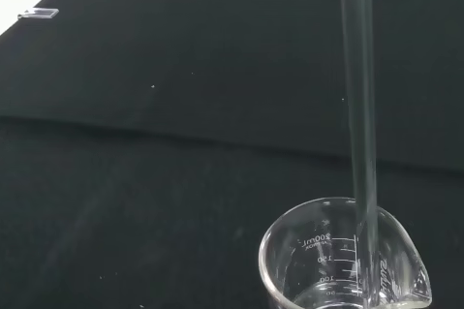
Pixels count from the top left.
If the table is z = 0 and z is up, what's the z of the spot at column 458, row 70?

Its height is 0.0 cm.

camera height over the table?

The camera is at 30.7 cm.

